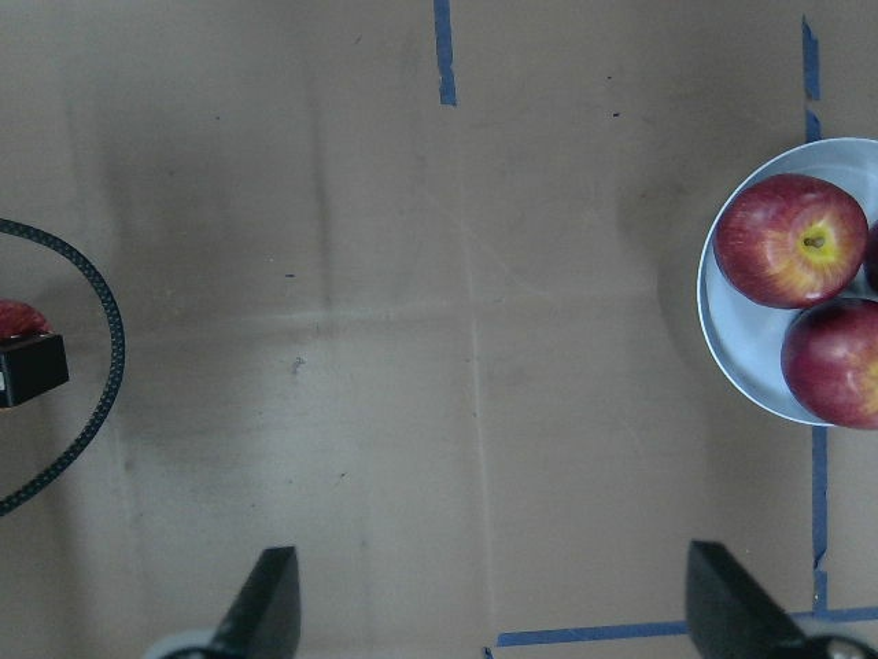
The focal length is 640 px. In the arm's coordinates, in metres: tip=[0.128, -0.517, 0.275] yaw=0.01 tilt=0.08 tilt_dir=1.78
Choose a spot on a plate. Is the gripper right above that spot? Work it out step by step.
Plate: at (733, 342)
Spot straight below the gripper: (467, 399)
Offset right in the picture ≈ 0.174 m
Offset up in the picture ≈ 0.036 m
Picture right, in the arm's axes = (cos(yaw), sin(yaw)) = (cos(0.01), sin(0.01)) = (1.000, 0.010)
Picture up, in the arm's axes = (-sin(yaw), cos(yaw)) = (-0.010, 1.000)
Move = offset right * picture right + offset up * picture up = 0.174 * (1.000, 0.010) + 0.036 * (-0.010, 1.000) = (0.174, 0.038) m
Target = tip + move = (0.128, -0.517) + (0.174, 0.038) = (0.302, -0.479) m
Length of the move = sqrt(0.174^2 + 0.038^2) = 0.178 m
Lined up (within 0.02 m)? 0.178 >= 0.02, so no
